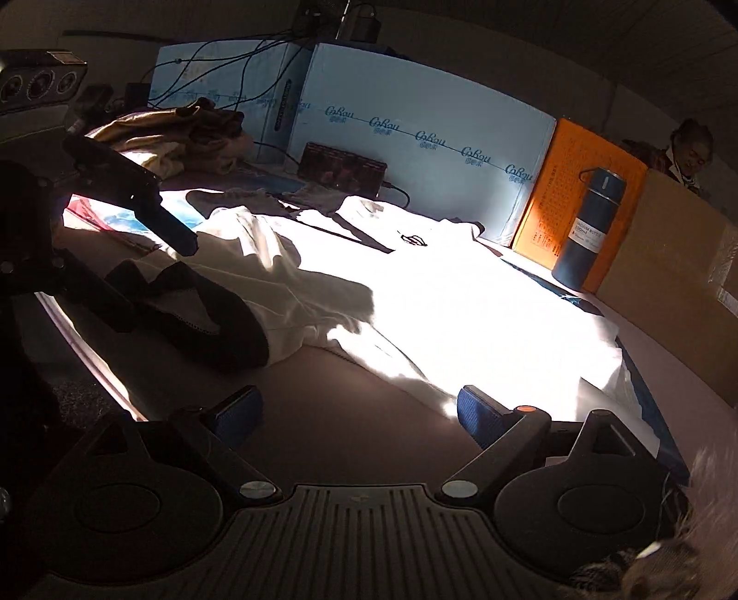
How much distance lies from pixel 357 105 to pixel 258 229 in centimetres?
39.8

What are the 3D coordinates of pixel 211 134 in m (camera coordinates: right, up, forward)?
(-0.202, 0.243, 0.410)

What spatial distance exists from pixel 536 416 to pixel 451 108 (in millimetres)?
575

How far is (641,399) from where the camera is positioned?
0.813 ft

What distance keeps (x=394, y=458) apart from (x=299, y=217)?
306 millimetres

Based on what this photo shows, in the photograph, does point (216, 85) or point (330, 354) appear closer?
point (330, 354)

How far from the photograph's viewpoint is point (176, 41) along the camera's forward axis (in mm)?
1589

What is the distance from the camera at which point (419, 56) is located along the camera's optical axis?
3.178 metres

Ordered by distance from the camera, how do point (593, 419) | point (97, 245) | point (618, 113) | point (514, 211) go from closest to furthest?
point (593, 419) → point (97, 245) → point (514, 211) → point (618, 113)

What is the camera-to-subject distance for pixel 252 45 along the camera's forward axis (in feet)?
1.738

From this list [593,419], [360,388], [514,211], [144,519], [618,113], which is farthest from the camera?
[618,113]

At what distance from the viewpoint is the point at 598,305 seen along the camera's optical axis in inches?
18.96

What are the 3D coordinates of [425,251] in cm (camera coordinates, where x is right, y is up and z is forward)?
(8.1, 6.4, 38.7)

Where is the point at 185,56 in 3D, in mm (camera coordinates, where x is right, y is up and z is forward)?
(-413, 610, 591)

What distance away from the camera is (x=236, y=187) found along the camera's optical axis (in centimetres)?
44.9

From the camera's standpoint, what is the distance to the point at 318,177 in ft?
1.938

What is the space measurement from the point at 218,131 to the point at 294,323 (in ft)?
1.304

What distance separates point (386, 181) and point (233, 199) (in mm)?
318

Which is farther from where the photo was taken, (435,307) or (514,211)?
(514,211)

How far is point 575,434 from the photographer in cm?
7.5

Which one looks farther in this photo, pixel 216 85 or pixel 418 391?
pixel 216 85

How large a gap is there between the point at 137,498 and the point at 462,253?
0.419m

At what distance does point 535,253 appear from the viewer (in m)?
0.574
